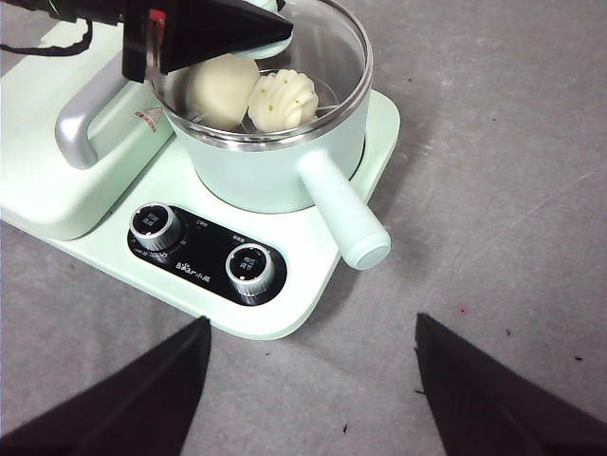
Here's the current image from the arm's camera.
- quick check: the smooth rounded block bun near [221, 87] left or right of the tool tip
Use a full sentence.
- In this image, the smooth rounded block bun near [221, 87] sits on the gripper's left.
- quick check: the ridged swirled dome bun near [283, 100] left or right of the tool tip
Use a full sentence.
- In this image, the ridged swirled dome bun near [283, 100] sits on the gripper's left.
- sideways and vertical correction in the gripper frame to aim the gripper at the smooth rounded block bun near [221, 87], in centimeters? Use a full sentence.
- Move the gripper 6.8 cm to the left and 5.2 cm up.
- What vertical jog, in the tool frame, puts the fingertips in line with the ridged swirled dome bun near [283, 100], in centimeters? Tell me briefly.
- The gripper should go 4.4 cm up.
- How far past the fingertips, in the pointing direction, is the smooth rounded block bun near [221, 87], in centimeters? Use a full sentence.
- The approach-axis offset between the TCP and the smooth rounded block bun near [221, 87] is 23.8 cm.
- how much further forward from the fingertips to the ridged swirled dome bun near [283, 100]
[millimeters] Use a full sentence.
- The approach-axis offset between the TCP and the ridged swirled dome bun near [283, 100] is 230 mm.
